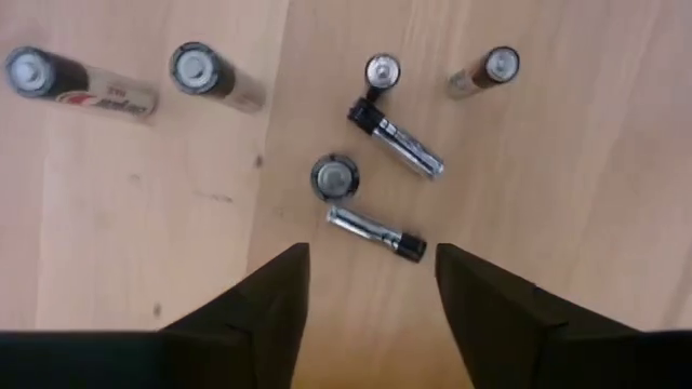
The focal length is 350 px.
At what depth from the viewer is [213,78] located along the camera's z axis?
0.318 feet

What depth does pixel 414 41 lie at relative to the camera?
14.1 cm

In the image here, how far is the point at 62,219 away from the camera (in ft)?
0.518

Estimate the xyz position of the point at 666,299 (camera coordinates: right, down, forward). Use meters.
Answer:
(0.145, 0.046, 0.158)

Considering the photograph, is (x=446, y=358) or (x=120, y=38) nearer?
(x=120, y=38)

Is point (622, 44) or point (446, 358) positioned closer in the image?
point (622, 44)

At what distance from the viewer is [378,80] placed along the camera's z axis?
0.103 m

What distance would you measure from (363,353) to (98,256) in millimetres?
132

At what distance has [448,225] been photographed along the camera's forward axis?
15.5 centimetres

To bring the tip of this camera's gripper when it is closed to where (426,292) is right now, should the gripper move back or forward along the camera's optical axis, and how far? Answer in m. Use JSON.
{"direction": "forward", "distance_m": 0.051}

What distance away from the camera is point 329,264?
159 millimetres

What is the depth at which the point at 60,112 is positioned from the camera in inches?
5.87

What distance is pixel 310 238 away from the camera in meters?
0.157

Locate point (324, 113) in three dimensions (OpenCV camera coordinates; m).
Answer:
(-0.010, -0.035, 0.147)

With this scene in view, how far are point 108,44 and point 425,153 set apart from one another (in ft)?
0.454

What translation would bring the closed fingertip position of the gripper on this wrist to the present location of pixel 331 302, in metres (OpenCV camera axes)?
(-0.018, 0.029, 0.053)

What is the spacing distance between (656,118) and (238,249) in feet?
0.615

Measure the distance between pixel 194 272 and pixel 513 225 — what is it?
14.6 cm

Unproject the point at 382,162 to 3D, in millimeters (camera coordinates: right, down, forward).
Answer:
(14, -15, 150)

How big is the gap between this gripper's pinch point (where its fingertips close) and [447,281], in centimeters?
2.1

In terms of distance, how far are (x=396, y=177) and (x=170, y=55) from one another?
4.23 inches

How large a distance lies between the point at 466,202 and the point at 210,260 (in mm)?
118

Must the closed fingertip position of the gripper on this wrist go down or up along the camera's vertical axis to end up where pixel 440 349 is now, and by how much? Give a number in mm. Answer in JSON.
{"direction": "down", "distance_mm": 53}

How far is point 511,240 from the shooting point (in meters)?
0.155

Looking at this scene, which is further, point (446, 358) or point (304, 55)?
point (446, 358)
